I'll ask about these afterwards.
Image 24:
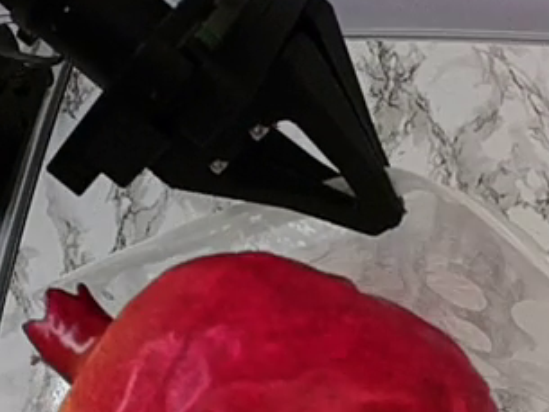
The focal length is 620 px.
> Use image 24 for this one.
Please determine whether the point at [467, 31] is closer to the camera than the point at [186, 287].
no
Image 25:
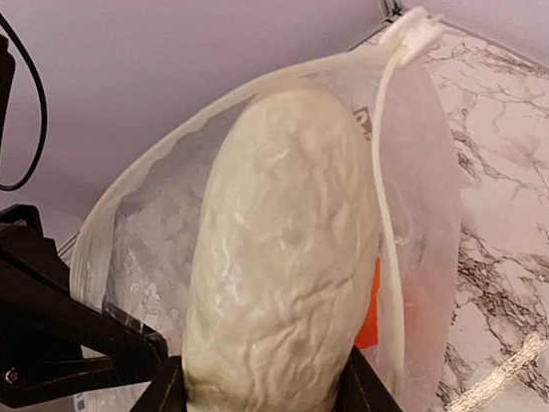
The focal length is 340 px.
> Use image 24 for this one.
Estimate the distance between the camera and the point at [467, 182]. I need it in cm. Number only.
55.9
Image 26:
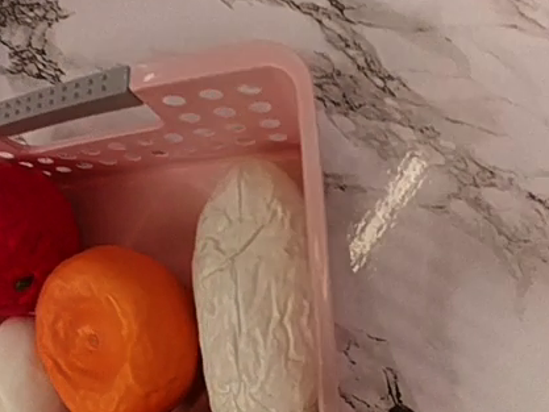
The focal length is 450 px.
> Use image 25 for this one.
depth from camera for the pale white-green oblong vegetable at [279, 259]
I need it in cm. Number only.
7.4
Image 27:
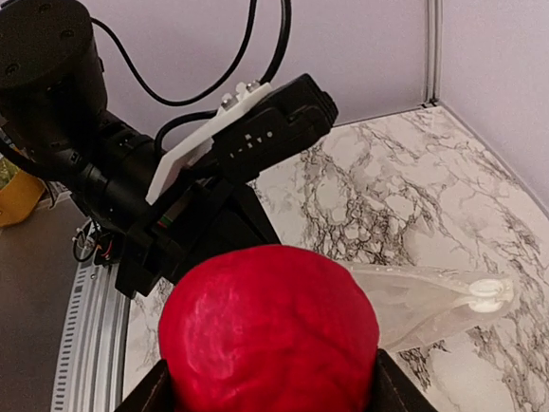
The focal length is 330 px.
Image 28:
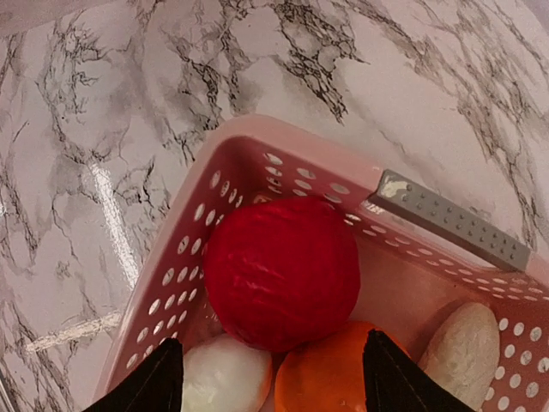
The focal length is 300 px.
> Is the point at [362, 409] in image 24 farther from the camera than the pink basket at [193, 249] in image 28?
no
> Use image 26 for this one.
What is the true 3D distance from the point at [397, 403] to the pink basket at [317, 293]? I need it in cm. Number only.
10.3
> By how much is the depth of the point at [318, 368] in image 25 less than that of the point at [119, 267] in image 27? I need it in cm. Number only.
7.9
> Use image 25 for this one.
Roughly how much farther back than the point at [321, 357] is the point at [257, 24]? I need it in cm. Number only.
46.1
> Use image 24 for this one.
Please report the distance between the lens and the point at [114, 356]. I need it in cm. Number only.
8.0
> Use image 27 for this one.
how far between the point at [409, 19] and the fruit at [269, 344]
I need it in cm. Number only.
79.8
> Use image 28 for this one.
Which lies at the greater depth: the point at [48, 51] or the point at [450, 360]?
point at [48, 51]
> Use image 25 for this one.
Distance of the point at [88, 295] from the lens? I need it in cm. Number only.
10.1
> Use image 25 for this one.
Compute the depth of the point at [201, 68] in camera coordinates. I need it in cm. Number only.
53.9
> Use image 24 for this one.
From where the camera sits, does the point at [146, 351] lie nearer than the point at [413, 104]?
yes
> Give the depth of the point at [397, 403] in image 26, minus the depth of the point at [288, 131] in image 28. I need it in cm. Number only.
8.7
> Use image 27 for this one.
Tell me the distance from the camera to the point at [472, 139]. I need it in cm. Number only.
58.8
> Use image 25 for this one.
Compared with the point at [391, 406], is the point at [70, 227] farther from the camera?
yes
